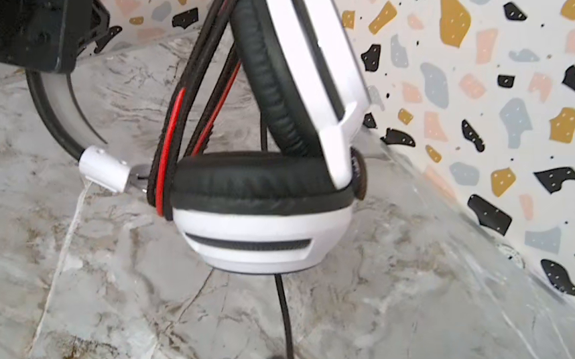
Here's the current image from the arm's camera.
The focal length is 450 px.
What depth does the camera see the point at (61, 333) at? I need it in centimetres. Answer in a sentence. The point at (61, 333) sits 37.8 cm from the camera.
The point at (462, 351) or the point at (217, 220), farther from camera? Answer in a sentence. Comparing the point at (217, 220) and the point at (462, 351), the more distant object is the point at (462, 351).
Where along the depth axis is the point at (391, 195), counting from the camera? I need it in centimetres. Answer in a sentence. The distance between the camera and the point at (391, 195) comes out to 60.1 cm.
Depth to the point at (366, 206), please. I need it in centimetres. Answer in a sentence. Seen from the camera, the point at (366, 206) lies at a depth of 57.6 cm.
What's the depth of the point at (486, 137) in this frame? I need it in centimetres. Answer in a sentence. The depth of the point at (486, 137) is 59.6 cm.
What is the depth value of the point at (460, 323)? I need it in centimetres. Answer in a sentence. By my estimate, the point at (460, 323) is 51.0 cm from the camera.
